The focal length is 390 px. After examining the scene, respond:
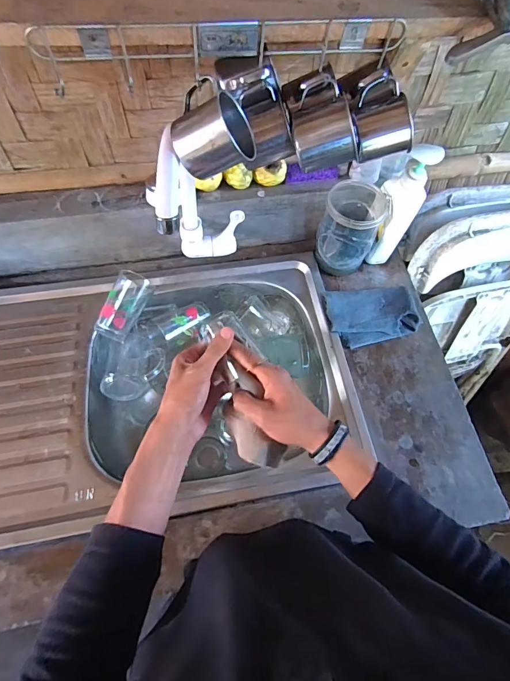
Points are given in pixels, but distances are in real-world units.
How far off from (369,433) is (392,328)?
0.610ft

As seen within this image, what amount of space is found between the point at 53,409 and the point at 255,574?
42.2 cm

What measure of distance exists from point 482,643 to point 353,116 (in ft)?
1.464

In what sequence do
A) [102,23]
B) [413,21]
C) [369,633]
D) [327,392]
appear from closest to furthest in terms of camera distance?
[369,633], [102,23], [413,21], [327,392]

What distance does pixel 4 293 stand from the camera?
682 mm

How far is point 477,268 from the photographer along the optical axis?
868 mm

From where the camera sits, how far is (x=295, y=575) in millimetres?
323

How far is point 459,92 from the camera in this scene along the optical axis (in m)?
0.622

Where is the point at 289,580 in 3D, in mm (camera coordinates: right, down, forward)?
(27, 177, 314)

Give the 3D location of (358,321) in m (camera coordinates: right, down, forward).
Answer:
(0.180, -0.038, 0.668)

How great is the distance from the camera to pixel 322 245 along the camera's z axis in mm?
680

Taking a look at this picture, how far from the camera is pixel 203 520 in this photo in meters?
0.549

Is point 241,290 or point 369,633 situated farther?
point 241,290

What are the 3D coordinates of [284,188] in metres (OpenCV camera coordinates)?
(0.053, -0.269, 0.650)

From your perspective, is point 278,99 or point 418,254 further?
point 418,254

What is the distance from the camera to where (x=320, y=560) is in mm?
345

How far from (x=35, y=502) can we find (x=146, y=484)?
0.239 metres

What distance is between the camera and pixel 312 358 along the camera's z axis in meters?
0.671

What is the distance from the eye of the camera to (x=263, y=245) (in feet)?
2.443

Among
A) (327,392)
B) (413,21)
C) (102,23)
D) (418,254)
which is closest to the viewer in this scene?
(102,23)

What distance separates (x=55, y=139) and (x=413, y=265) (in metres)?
0.656

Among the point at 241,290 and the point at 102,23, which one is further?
the point at 241,290

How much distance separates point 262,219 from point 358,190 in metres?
0.178
